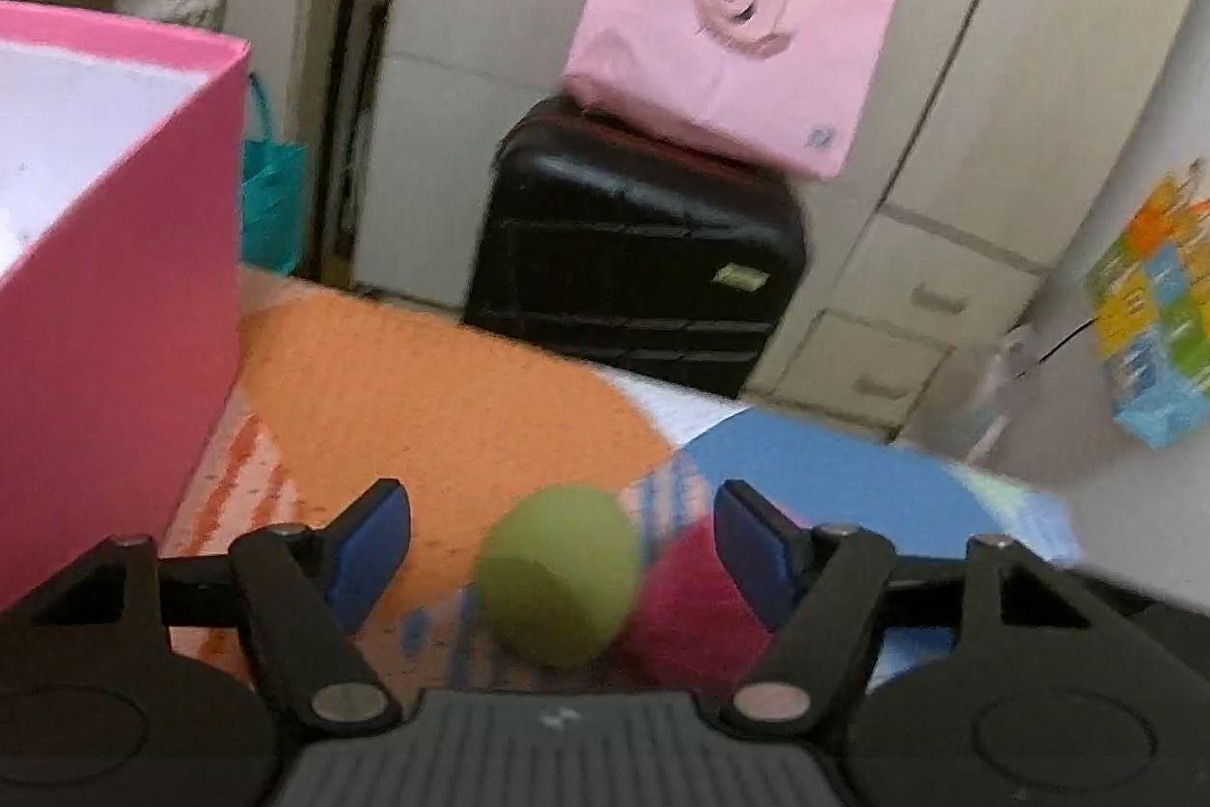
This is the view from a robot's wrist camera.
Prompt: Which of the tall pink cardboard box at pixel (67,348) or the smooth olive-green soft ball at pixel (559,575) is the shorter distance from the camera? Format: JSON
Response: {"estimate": "tall pink cardboard box"}

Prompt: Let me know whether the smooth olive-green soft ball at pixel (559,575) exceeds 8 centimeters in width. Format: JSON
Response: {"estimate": false}

